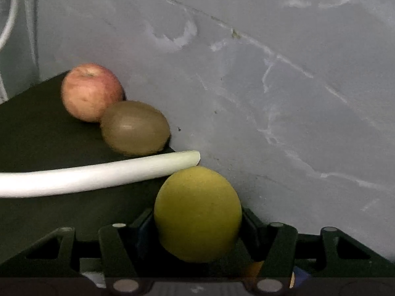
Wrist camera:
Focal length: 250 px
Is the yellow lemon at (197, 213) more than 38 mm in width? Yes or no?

yes

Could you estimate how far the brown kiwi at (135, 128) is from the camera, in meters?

0.206 m

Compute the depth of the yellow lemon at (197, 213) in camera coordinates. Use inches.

4.9 in

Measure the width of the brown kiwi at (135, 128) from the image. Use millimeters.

64 mm

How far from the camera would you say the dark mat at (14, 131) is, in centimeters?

21.7 cm

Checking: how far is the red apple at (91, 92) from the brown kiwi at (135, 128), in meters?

0.063 m

